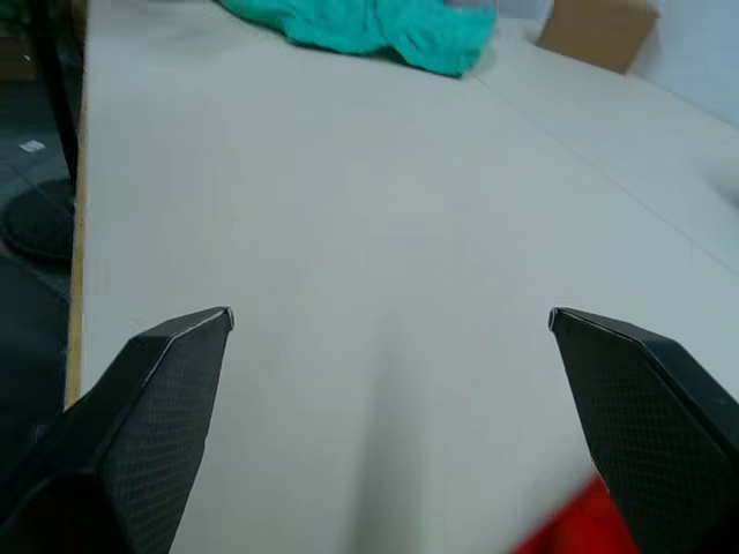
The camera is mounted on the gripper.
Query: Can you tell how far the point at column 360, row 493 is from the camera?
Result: 5.7 inches
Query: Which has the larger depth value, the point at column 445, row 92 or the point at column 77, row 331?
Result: the point at column 445, row 92
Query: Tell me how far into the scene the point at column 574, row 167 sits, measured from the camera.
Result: 15.0 inches
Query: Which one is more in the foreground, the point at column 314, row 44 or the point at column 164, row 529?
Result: the point at column 164, row 529
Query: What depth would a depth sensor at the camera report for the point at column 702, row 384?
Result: 2.5 inches
